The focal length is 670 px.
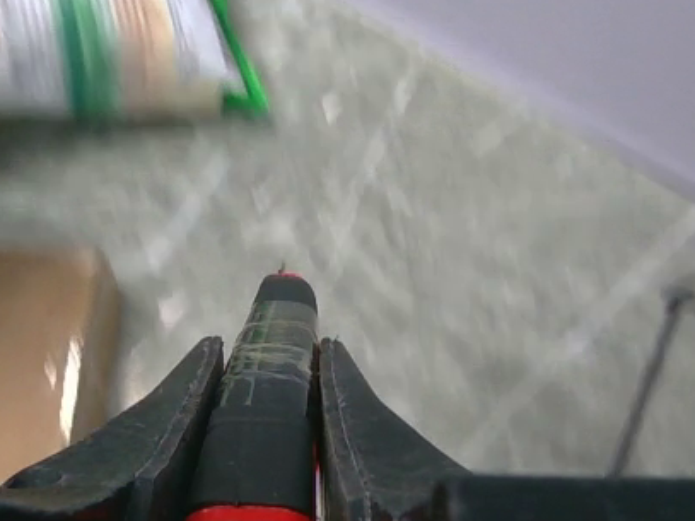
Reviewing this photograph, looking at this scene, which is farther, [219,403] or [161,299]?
[161,299]

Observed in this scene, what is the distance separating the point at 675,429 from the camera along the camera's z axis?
45.5cm

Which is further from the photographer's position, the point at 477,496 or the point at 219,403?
the point at 219,403

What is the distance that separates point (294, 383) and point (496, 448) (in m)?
0.34

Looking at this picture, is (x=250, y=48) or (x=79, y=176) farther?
(x=250, y=48)

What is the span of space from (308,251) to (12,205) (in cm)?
20.7

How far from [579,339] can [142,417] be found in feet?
1.38

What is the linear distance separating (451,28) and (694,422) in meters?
0.33

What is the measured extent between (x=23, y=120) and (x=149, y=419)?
17.66 inches

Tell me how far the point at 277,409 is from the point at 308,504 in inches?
0.79

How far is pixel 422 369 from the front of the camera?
0.45 meters

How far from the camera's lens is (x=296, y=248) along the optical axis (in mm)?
466

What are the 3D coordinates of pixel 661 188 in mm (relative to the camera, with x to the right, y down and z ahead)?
(237, -54, 527)

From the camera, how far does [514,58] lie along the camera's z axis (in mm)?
524

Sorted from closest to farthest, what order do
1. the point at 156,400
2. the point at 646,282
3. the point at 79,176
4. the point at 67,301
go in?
the point at 156,400, the point at 67,301, the point at 79,176, the point at 646,282

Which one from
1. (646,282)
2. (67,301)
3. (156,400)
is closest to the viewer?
(156,400)

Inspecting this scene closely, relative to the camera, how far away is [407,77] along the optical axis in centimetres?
53.4

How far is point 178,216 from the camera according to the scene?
462 millimetres

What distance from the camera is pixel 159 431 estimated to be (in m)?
0.09

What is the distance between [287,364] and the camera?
0.13m

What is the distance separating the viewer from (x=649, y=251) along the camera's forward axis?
50.4 cm

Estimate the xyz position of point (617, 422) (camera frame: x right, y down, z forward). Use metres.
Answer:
(0.176, 0.107, 0.452)

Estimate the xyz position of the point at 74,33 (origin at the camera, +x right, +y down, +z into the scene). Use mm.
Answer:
(-169, -141, 405)
